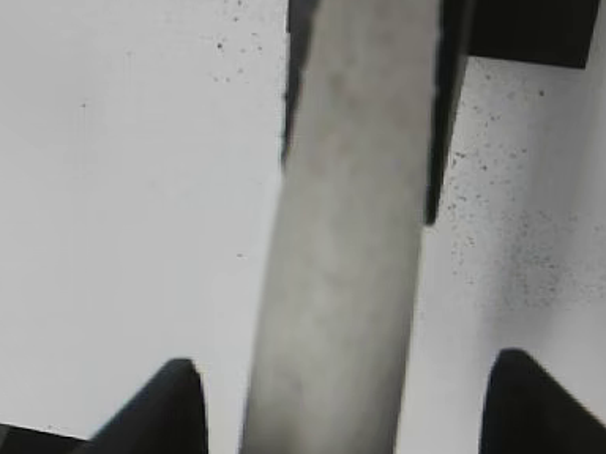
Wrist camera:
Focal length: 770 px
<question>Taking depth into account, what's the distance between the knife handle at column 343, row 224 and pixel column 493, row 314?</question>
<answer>About 16.9 cm, straight-line.</answer>
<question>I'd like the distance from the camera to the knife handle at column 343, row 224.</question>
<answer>About 7.7 cm from the camera.</answer>
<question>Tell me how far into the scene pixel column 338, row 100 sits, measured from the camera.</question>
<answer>7.4 cm, roughly.</answer>
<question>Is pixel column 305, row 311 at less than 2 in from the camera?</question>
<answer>Nope.</answer>
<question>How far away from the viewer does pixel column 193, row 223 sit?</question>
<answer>Close to 24.6 cm.</answer>
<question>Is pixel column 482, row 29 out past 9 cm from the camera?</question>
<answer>Yep.</answer>
